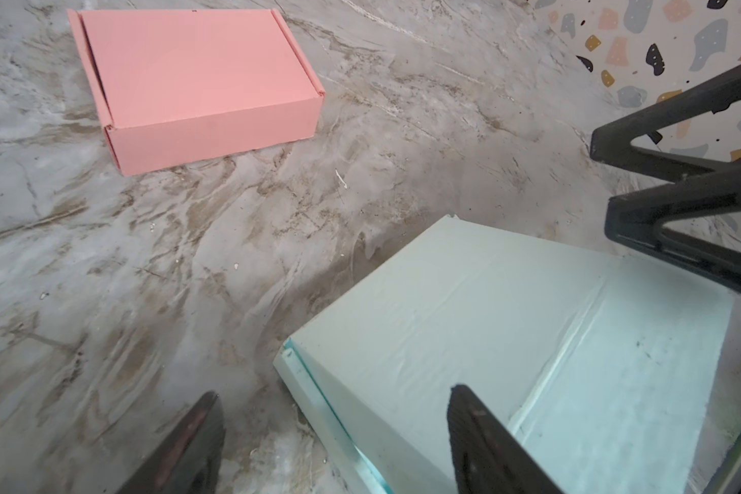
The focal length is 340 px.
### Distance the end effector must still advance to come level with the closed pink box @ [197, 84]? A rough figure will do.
To be level with the closed pink box @ [197, 84], the gripper must still advance 7 inches.

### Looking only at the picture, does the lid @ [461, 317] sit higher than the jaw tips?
Yes.

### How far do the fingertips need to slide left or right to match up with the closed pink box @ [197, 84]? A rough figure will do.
The left/right displacement of the closed pink box @ [197, 84] relative to the tool tip is 4 inches to the left.

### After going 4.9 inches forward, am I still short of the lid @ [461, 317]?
No.

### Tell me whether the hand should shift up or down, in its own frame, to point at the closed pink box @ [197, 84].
To aim directly at the closed pink box @ [197, 84], the end effector must shift, in its own frame, up.

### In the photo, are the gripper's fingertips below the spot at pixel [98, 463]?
No.

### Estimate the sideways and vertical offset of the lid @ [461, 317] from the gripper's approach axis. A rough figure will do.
To line the gripper up with the lid @ [461, 317] in its own frame, it should move 2 inches to the right and 1 inch down.

